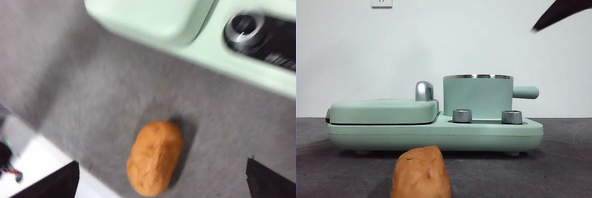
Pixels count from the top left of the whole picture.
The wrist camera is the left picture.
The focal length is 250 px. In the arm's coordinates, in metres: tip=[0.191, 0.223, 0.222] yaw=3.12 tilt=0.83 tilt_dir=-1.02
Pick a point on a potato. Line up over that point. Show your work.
Potato: at (154, 156)
Spot straight below the gripper: (249, 179)
Error right in the image ~ -0.090 m
Error up in the image ~ 0.023 m
Image right, in the arm's axes = (cos(yaw), sin(yaw)) = (cos(3.12), sin(3.12)) = (-1.000, 0.022)
Image up, in the arm's axes = (-sin(yaw), cos(yaw)) = (-0.022, -1.000)
Move = error right * image right + error up * image up = -0.090 * (-1.000, 0.022) + 0.023 * (-0.022, -1.000) = (0.089, -0.025) m
New position = tip + move = (0.191, 0.223) + (0.089, -0.025) = (0.280, 0.198) m
Distance to move = sqrt(0.089**2 + (-0.025)**2) = 0.092 m
Already lined up (within 0.02 m)? 0.092 >= 0.02, so no
